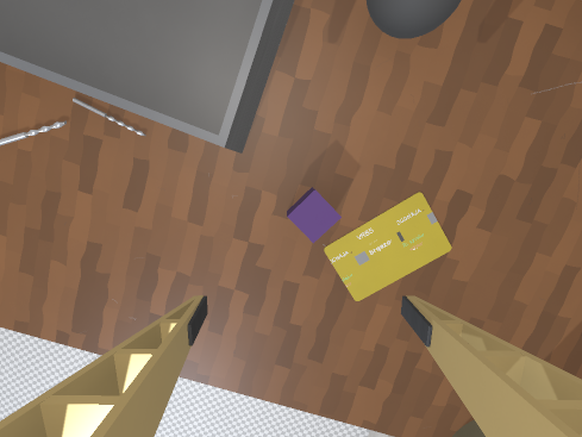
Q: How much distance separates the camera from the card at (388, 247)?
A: It's 24.0 centimetres away.
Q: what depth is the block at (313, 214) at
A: Looks like 20.8 centimetres.
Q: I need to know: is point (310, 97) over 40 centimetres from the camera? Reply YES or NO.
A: NO
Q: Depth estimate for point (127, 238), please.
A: It's about 23.5 centimetres away.
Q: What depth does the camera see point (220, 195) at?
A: Somewhere near 23.1 centimetres.
